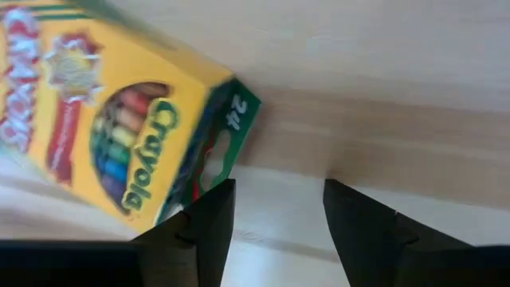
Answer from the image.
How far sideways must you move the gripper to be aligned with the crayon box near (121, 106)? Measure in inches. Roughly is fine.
left 2 in

